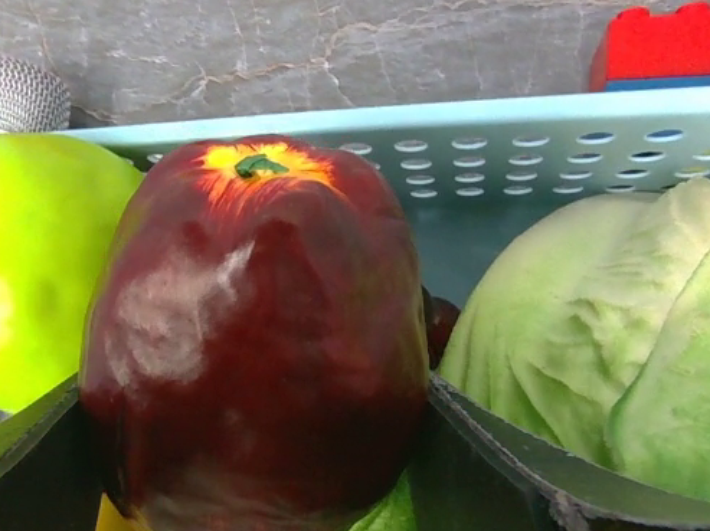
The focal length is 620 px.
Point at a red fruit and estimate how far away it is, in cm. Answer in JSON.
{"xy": [255, 356], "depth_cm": 9.8}
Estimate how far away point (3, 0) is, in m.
0.301
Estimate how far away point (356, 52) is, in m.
0.245
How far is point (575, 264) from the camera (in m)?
0.151
